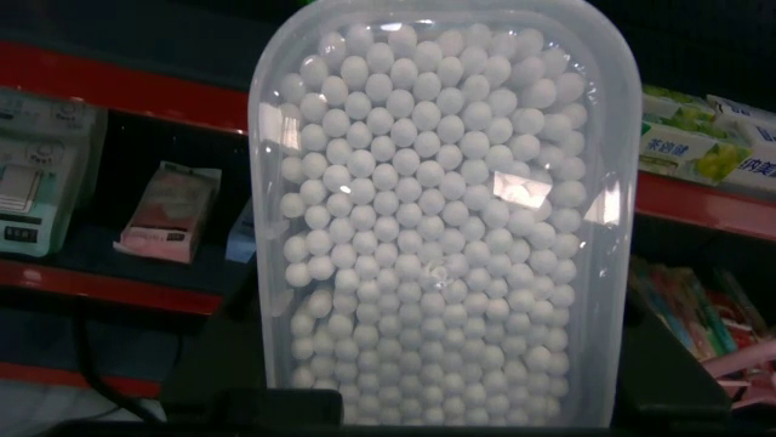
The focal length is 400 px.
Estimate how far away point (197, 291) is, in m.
0.657
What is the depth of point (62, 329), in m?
0.904
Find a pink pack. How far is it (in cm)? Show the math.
Pixel: (163, 231)
Endpoints: (140, 199), (204, 223)
Span in pixels = sqrt((204 - 140)^2 + (223 - 199)^2) = 68 px
Actual span: about 12.6 cm
Depth = focal length * actual span / span in pixels = 400 * 12.6 / 68 = 74.1 cm
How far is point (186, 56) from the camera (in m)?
0.358
